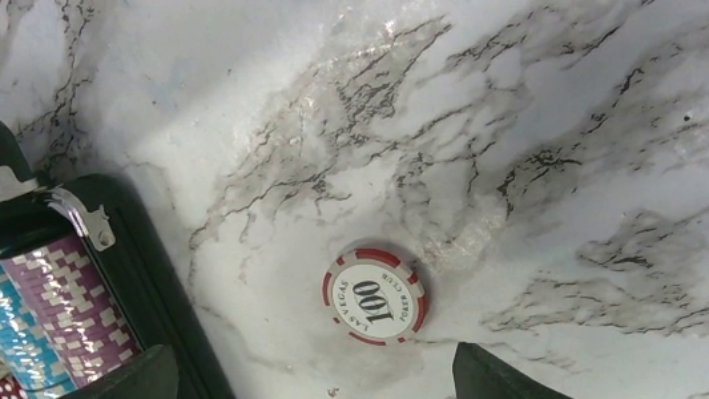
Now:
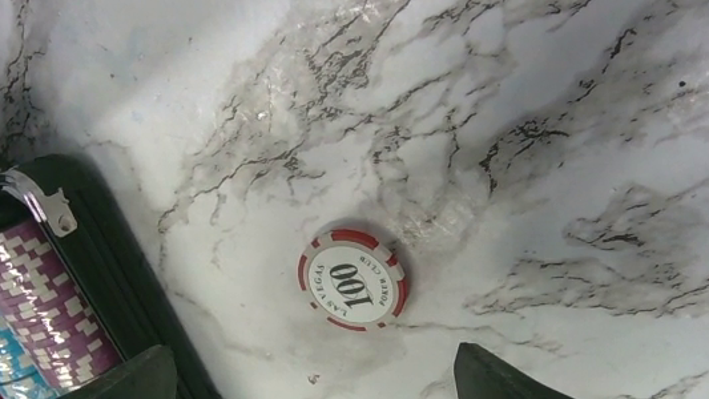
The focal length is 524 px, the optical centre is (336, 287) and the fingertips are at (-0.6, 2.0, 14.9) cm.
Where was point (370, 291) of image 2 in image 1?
[391, 307]
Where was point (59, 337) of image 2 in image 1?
[92, 346]
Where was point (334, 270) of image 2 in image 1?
[357, 287]
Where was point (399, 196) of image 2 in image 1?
[421, 217]
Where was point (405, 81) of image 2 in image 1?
[428, 112]
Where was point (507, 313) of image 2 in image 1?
[522, 330]
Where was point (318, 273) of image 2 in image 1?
[342, 289]
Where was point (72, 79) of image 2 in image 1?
[116, 104]
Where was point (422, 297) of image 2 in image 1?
[440, 313]
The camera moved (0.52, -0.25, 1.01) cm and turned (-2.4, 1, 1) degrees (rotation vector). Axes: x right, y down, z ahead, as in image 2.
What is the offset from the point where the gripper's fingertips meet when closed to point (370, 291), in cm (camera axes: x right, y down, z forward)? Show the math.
Match in image 1: (391, 307)
Lens distortion: small
Corrected for the turn = (391, 307) rotated by (2.4, -1, -1) degrees = (382, 284)
Shift in x = 382 − 370 = 12 px
Pixels from centre = 382 − 336 = 46 px
Depth = (focal length × move right − pixels from centre × move ahead) ÷ shift = (524 × 0.52 − 46 × 1.01) ÷ 12 = (272.48 − 46.46) ÷ 12 = 226.02 ÷ 12 = 18.8 cm
Right of the camera = (x − centre x) × depth ÷ focal length = (370 − 336) × 18.8 ÷ 524 = 1.2 cm
Down from the camera = (y − centre y) × depth ÷ focal length = (291 − 287) × 18.8 ÷ 524 = 0.1 cm
Offset = (right, down, depth) − fingertips = (1.2, 0.1, 18.8) − (-0.6, 2.0, 14.9) = (1.8, -1.9, 3.9) cm
Would the fingertips close on that exact spot? no
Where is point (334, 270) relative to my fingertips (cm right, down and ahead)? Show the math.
Match in image 1: (357, 287)
Lens distortion: small
Corrected for the turn = (357, 287) rotated by (2.4, -1, -1) degrees = (348, 265)
Shift in x = 348 − 334 = 14 px
Pixels from centre = 348 − 336 = 12 px
Depth = (focal length × move right − pixels from centre × move ahead) ÷ shift = (524 × 0.52 − 12 × 1.01) ÷ 14 = (272.48 − 12.12) ÷ 14 = 260.36 ÷ 14 = 18.6 cm
Right of the camera = (x − centre x) × depth ÷ focal length = (334 − 336) × 18.6 ÷ 524 = -0.1 cm
Down from the camera = (y − centre y) × depth ÷ focal length = (270 − 287) × 18.6 ÷ 524 = -0.6 cm
Offset = (right, down, depth) − fingertips = (-0.1, -0.6, 18.6) − (-0.6, 2.0, 14.9) = (0.5, -2.6, 3.7) cm
Would the fingertips close on that exact spot? no
